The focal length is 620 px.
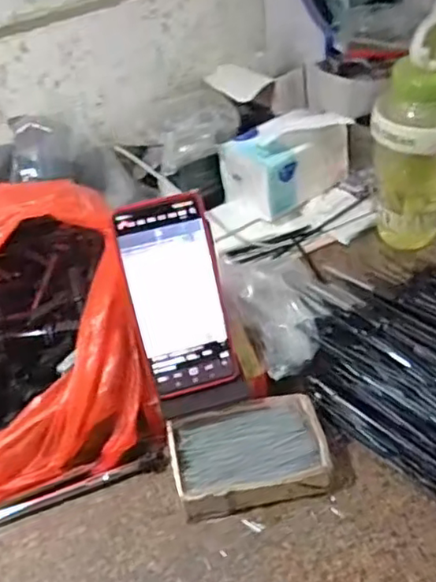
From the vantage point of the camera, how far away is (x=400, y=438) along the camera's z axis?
537 millimetres

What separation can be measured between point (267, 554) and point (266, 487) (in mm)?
53

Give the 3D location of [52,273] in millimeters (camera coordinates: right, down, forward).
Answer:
(-162, -16, 612)

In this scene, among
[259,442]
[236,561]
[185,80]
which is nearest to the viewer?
[236,561]

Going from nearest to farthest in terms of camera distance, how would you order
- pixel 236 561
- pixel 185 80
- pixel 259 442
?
pixel 236 561 → pixel 259 442 → pixel 185 80

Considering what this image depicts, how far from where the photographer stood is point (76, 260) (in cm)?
61.0

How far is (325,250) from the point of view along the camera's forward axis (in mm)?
777

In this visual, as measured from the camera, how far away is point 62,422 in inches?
19.88

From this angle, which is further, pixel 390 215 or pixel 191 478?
pixel 390 215

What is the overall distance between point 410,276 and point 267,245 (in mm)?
195

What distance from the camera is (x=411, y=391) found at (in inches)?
21.43

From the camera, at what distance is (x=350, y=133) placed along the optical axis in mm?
866

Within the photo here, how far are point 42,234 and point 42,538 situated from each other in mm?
303

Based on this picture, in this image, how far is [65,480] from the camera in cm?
53.4

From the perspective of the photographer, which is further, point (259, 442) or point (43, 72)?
point (43, 72)

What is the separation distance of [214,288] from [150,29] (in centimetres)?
47.8

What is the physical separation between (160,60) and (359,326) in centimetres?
50.3

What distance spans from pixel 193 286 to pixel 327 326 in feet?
0.53

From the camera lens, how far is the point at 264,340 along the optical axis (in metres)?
0.58

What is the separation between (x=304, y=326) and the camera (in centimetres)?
61.1

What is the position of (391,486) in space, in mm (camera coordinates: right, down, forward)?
(150, 169, 516)

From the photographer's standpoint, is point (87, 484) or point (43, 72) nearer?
point (87, 484)

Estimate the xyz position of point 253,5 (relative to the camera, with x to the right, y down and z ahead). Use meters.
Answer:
(0.052, -0.405, 0.913)
